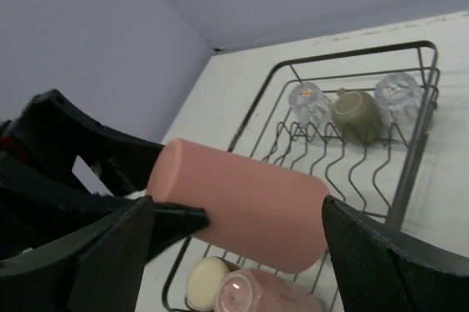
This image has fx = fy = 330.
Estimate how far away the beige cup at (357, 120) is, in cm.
45.7
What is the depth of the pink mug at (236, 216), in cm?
23.9
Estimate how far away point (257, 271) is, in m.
0.345
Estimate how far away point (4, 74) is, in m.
0.677
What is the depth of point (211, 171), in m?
0.219
